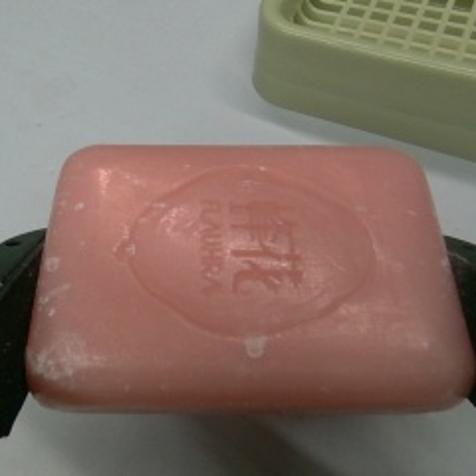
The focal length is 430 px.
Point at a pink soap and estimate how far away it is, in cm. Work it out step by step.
Pixel: (244, 288)
Edges: (40, 279), (453, 279)
Size in the image = 453 - 40 = 413 px
Real size ≈ 7.1 cm
Distance = focal length × real size / size in the image = 430 × 7.1 / 413 = 7.4 cm
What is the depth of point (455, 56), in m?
0.163
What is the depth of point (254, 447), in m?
0.116
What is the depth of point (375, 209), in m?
0.079
